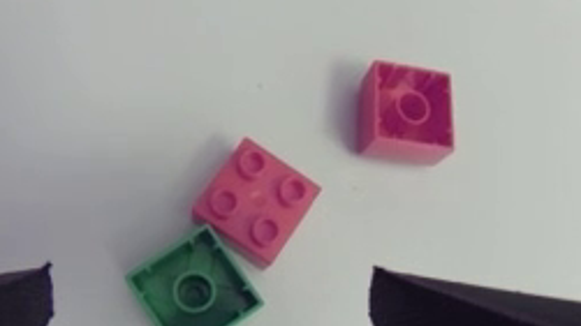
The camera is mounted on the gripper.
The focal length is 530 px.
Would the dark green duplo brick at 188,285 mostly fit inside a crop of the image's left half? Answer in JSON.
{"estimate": "yes"}
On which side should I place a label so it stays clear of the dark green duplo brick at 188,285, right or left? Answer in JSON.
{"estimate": "right"}
